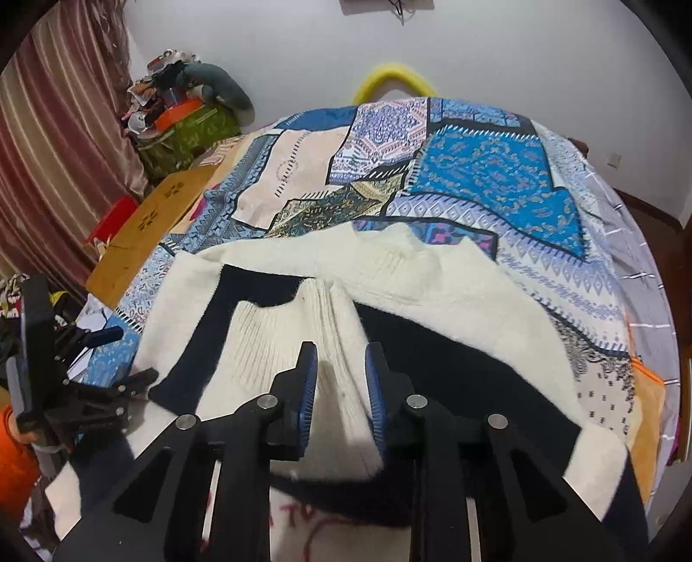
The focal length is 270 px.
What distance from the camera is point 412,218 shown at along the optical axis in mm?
257

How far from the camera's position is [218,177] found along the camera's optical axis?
553mm

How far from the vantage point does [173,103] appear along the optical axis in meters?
0.971

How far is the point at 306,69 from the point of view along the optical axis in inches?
40.01

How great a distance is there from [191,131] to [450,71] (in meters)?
1.325

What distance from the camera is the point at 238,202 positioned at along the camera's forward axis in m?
0.458

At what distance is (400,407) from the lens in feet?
0.251

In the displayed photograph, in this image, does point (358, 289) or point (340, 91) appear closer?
point (358, 289)

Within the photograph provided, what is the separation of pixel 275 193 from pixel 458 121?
0.383 metres

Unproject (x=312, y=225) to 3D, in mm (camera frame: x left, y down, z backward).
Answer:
(37, -87, -363)

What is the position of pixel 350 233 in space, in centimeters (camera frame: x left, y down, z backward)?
(-1.2, -5.0, -24.1)

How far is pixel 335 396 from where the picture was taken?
0.474 feet

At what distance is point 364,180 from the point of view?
382mm

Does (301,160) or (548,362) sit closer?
(548,362)

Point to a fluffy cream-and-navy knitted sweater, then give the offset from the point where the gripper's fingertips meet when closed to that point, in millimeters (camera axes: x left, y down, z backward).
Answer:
(433, 281), offset (-66, -41, -51)

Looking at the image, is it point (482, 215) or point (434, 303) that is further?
point (482, 215)

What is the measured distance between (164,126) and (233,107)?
443mm

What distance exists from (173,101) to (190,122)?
180 mm
